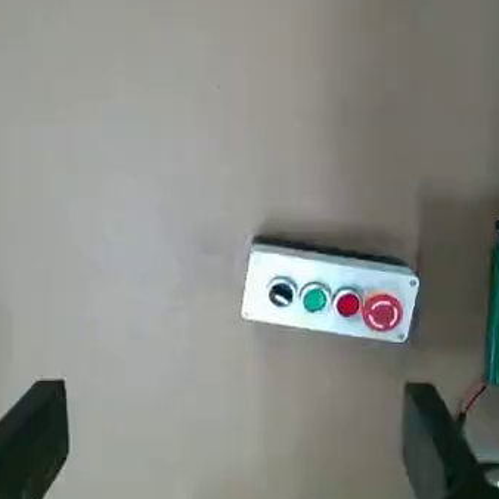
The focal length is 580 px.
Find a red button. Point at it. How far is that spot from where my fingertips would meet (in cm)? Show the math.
Where the fingertips would meet: pixel (239, 391), depth ≈ 15.6 cm
Red button: pixel (383, 309), depth ≈ 55.2 cm
Forward = object depth − fingertip depth = 55.2 − 15.6 = 39.6 cm
Right of the fingertips ≈ 11.7 cm
Down from the fingertips ≈ 4.9 cm
Total distance = √(forward² + right² + down²) = √(39.6² + 11.7² + 4.9²) = 41.6 cm
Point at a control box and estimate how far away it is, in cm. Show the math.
Pixel: (307, 287)
Edge pixels: (247, 278), (415, 303)
Size in pixels = √((415 − 247)² + (303 − 278)²) = 170 px
Physical size ≈ 16.9 cm
Depth = focal length × physical size ÷ size in pixels = 580 × 16.9 ÷ 170 = 57.7 cm
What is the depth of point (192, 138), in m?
0.607
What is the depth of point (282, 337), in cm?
64.9
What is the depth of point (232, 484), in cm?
68.2
